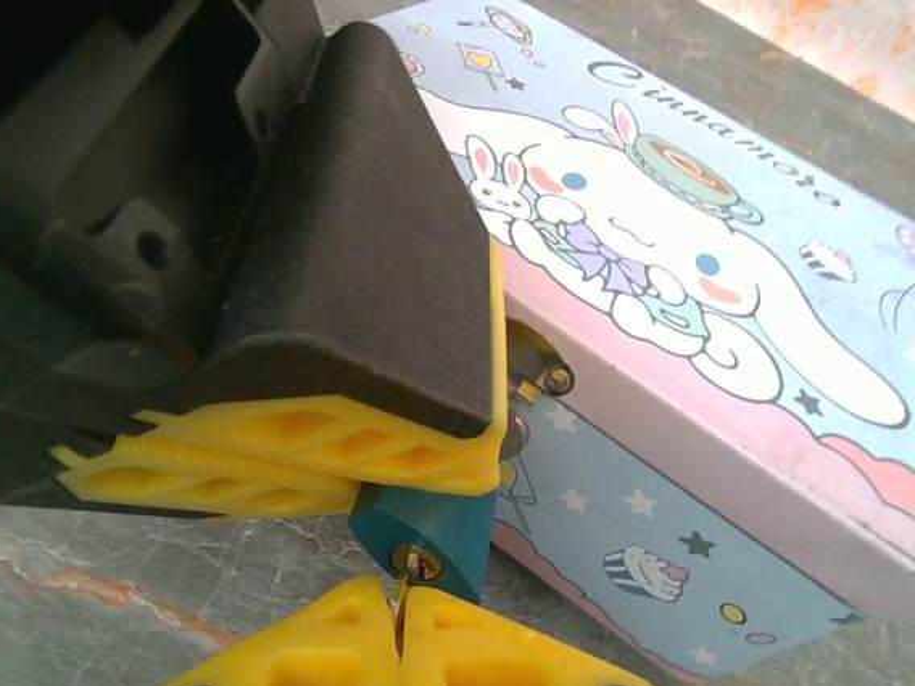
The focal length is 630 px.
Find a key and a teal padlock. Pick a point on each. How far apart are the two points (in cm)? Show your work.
Key: pixel (400, 601), depth: about 8.5 cm
Teal padlock: pixel (424, 533), depth: about 9.0 cm
Difference in the image plane: about 0.9 cm
Depth difference = 9.0 - 8.5 = 0.5 cm
Straight-line distance = sqrt(difference in the image plane^2 + depth difference^2) = sqrt(0.9^2 + 0.5^2) = 1.0 cm
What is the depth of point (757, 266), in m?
0.142
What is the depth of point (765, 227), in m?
0.153
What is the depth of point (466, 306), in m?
0.078
